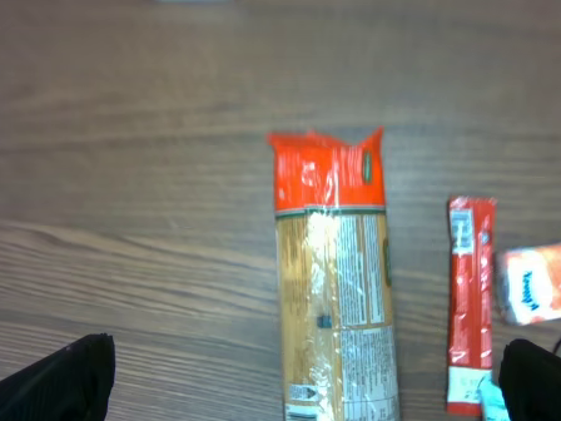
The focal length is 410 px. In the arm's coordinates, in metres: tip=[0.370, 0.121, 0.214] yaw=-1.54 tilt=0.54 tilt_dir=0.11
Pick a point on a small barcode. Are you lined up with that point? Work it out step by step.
Small barcode: at (463, 214)
Spot straight below the gripper: (322, 288)
Gap right in the picture ≈ 0.106 m
Gap up in the picture ≈ 0.054 m
Picture right, in the arm's axes = (cos(yaw), sin(yaw)) = (cos(-1.54), sin(-1.54)) = (0.031, -1.000)
Picture up, in the arm's axes = (-sin(yaw), cos(yaw)) = (1.000, 0.031)
Move = gap right * picture right + gap up * picture up = 0.106 * (0.031, -1.000) + 0.054 * (1.000, 0.031) = (0.057, -0.104) m
New position = tip + move = (0.370, 0.121) + (0.057, -0.104) = (0.427, 0.017) m
Length of the move = sqrt(0.057^2 + (-0.104)^2) = 0.119 m
Lined up (within 0.02 m)? 0.119 >= 0.02, so no
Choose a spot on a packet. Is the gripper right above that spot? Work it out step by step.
Packet: at (560, 281)
Spot straight below the gripper: (322, 288)
Gap right in the picture ≈ 0.163 m
Gap up in the picture ≈ 0.006 m
Picture right, in the arm's axes = (cos(yaw), sin(yaw)) = (cos(-1.54), sin(-1.54)) = (0.031, -1.000)
Picture up, in the arm's axes = (-sin(yaw), cos(yaw)) = (1.000, 0.031)
Move = gap right * picture right + gap up * picture up = 0.163 * (0.031, -1.000) + 0.006 * (1.000, 0.031) = (0.011, -0.163) m
New position = tip + move = (0.370, 0.121) + (0.011, -0.163) = (0.381, -0.042) m
Length of the move = sqrt(0.011^2 + (-0.163)^2) = 0.163 m
Lined up (within 0.02 m)? 0.163 >= 0.02, so no
